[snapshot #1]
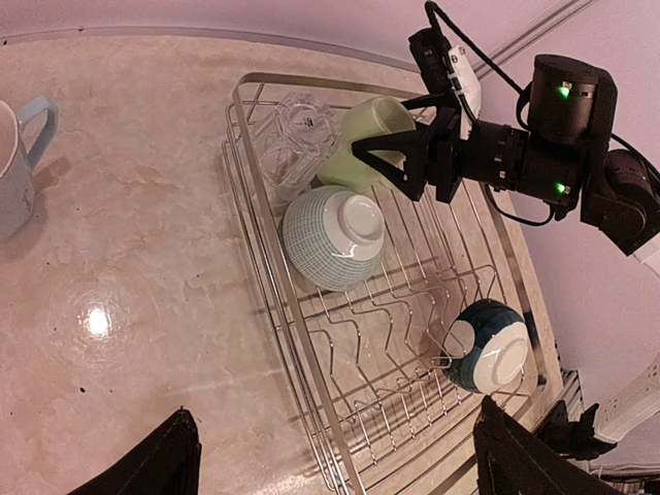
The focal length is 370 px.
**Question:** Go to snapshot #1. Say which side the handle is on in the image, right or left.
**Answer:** left

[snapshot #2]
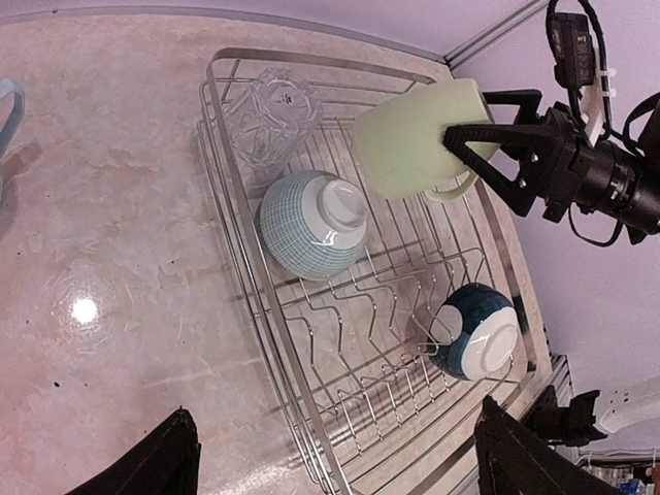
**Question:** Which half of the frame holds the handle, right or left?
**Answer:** right

